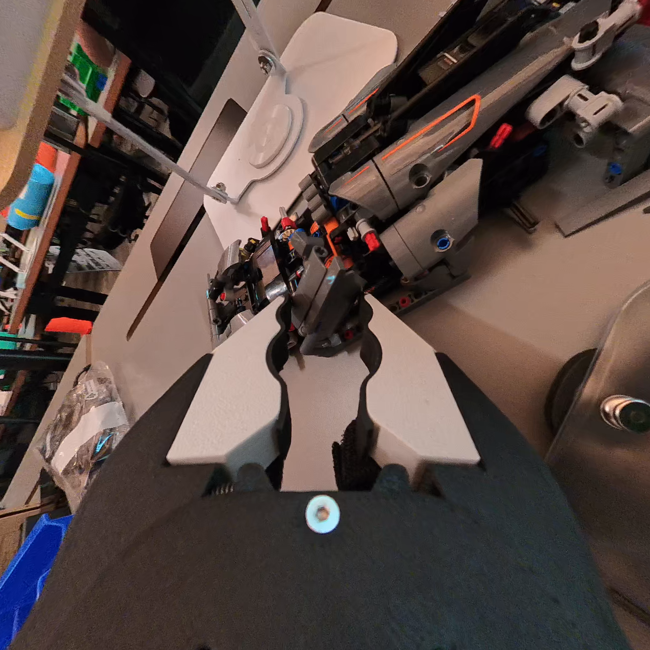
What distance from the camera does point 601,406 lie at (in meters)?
0.090

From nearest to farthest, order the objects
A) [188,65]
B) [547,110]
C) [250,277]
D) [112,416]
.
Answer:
1. [547,110]
2. [250,277]
3. [112,416]
4. [188,65]

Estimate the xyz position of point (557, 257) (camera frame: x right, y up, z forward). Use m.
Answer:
(0.104, 0.030, 0.122)

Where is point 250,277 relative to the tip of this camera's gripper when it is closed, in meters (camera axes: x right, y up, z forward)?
(-0.051, 0.017, 0.033)

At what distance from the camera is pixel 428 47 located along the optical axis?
0.109 meters

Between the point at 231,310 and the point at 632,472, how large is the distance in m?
0.209

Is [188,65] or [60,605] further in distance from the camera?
[188,65]

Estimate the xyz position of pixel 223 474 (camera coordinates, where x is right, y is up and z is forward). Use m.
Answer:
(-0.023, -0.034, 0.063)

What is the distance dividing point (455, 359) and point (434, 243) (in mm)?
61

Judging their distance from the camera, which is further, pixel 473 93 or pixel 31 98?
pixel 31 98

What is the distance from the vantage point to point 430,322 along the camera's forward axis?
0.150 metres

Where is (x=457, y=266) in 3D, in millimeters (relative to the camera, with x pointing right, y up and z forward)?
(62, 27, 127)

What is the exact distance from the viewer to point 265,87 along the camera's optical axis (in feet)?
0.988

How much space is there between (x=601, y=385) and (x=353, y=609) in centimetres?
10.5

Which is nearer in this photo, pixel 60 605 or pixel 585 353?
pixel 60 605

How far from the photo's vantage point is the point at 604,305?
0.110 meters

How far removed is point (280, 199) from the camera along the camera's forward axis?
25.0 centimetres

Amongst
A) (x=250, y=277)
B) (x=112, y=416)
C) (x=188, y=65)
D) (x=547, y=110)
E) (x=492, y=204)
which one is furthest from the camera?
(x=188, y=65)

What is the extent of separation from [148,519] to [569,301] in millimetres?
160

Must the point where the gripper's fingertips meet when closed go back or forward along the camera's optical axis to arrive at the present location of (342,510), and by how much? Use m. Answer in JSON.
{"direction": "back", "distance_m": 0.102}

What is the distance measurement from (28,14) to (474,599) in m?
0.255

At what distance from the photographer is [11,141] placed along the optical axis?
14.0 cm

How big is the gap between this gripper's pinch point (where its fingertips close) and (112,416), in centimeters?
36.0

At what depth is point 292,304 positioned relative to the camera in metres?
0.147

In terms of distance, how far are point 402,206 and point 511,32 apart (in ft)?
0.210

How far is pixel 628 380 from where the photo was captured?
0.292ft

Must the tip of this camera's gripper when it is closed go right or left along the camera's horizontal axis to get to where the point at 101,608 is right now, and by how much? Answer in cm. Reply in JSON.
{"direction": "left", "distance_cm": 3.2}
